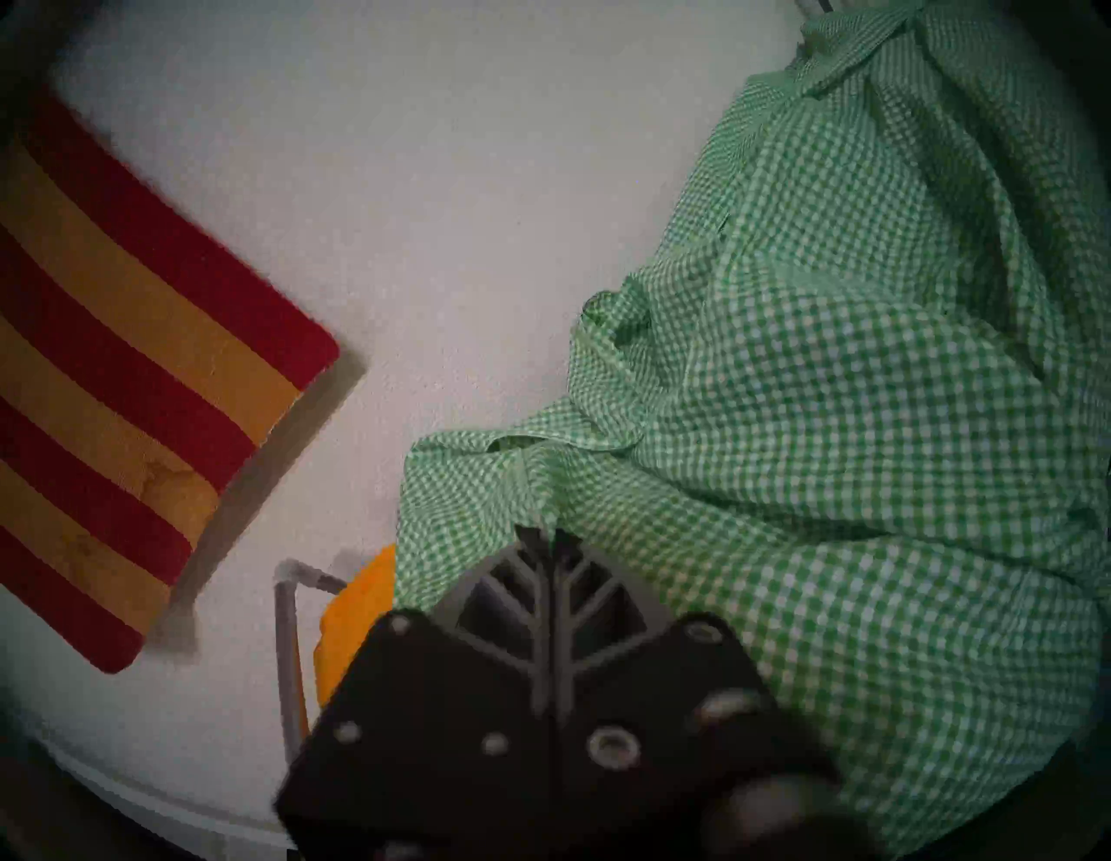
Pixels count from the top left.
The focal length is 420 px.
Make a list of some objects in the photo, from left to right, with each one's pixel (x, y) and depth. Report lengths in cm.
1. gray metal frame: [289, 574]; 28.0 cm
2. orange cloth: [346, 622]; 23.7 cm

